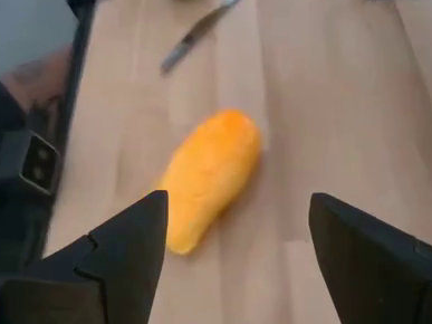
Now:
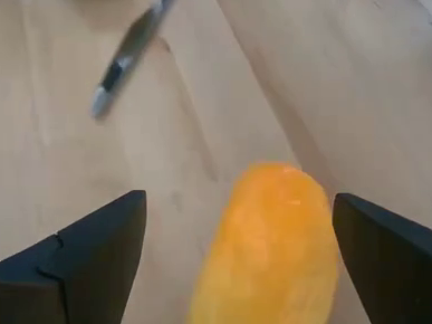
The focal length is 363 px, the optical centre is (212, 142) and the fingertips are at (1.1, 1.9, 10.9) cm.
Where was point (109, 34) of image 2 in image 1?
[184, 25]
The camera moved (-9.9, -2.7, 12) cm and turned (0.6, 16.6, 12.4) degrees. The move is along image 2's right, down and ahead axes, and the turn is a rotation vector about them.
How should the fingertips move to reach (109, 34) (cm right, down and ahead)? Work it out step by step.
Same point in image 1: (184, 25)
Lens distortion: small
With the camera's turn undone = (184, 25) rotated by (-0.6, -16.6, -12.4) degrees = (47, 42)
Disparity in x = 47 - 109 = -62 px
Pixels from centre = 47 - 212 = -165 px
Depth = (focal length * move right - pixels from centre * move ahead) / disparity = (363 * (-9.9) - (-165) * 12) / (-62) = (-3593.7 - (-1980)) / (-62) = -1613.7 / (-62) = 26.0 cm
Right of the camera = (x - centre x) * depth / focal length = (109 - 212) * 26.0 / 363 = -7.4 cm
Down from the camera = (y - centre y) * depth / focal length = (34 - 142) * 26.0 / 363 = -7.7 cm
Offset = (right, down, depth) - fingertips = (-7.4, -7.7, 26.0) - (1.1, 1.9, 10.9) = (-8.5, -9.6, 15.1) cm
Is that point where the fingertips would close? no
